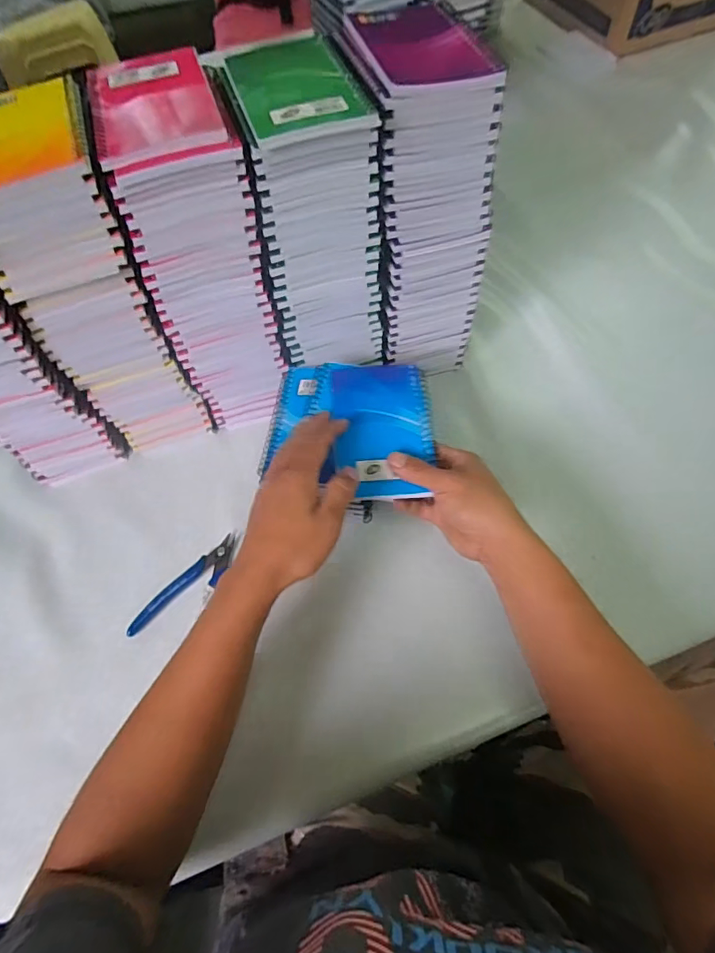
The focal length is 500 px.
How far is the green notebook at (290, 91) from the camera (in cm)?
34.8
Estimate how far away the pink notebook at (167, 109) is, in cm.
34.6
